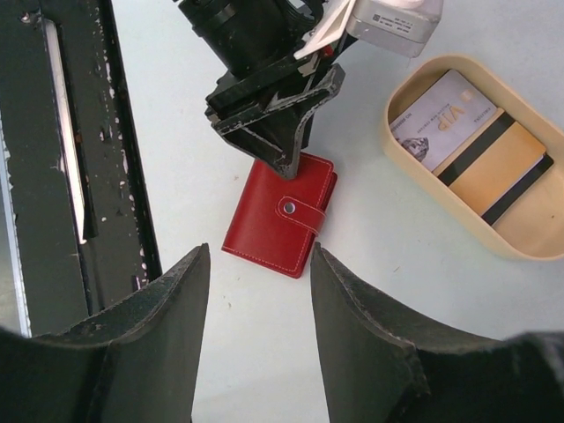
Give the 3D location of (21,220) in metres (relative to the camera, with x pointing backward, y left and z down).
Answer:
(-0.353, 0.252, 0.009)

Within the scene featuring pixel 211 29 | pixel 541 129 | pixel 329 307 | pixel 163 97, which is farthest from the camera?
pixel 163 97

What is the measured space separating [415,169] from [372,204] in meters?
0.050

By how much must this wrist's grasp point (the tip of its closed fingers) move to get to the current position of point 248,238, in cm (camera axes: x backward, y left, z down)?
(-17.5, 1.9, 0.6)

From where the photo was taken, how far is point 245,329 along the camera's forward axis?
341 millimetres

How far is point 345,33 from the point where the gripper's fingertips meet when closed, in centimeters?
15.0

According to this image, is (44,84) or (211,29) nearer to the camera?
(211,29)

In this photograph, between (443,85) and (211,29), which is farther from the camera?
(443,85)

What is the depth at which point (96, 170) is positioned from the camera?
0.362 metres

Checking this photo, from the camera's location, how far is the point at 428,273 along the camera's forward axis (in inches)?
13.56

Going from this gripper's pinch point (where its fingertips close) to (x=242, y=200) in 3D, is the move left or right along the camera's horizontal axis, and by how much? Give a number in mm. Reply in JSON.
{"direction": "left", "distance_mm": 26}

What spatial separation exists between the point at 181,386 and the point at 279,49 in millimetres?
196

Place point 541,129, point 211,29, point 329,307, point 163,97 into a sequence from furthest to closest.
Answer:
point 163,97, point 541,129, point 211,29, point 329,307

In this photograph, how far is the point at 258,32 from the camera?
0.224 meters

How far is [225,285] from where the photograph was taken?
347 millimetres

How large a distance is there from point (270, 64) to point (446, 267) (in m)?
0.238

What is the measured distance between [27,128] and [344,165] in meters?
0.315

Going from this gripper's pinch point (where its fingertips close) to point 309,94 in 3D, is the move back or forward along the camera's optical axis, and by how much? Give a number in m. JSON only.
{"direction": "forward", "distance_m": 0.079}

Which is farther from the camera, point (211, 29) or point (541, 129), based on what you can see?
point (541, 129)

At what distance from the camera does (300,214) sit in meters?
0.324

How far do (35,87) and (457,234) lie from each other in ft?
1.429

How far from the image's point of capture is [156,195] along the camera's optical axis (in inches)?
14.16

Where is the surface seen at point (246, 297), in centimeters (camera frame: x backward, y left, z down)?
(-34.5, 3.3, 7.8)

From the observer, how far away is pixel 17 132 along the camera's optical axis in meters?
0.365

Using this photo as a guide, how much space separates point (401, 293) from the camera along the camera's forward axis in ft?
1.124

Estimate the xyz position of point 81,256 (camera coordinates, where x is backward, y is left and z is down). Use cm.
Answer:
(-34.9, 19.0, 4.3)

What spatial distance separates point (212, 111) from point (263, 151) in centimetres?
5.4
